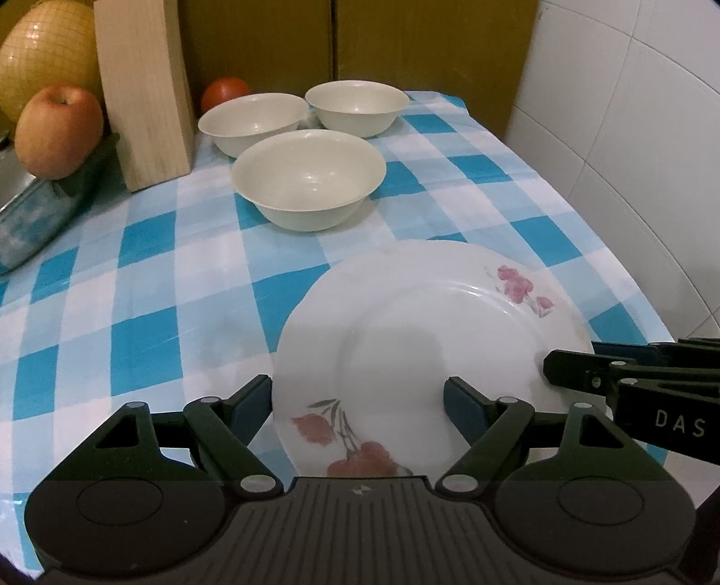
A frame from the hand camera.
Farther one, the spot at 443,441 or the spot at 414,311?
Farther: the spot at 414,311
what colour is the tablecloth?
it's blue and white.
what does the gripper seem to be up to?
maybe reaching for tableware
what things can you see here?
there's a floral plate, three bowls, an apple, a tomato-like red item, a wooden block, a netted yellow fruit and part of a metal container on a checked tablecloth, with a black gripper in front.
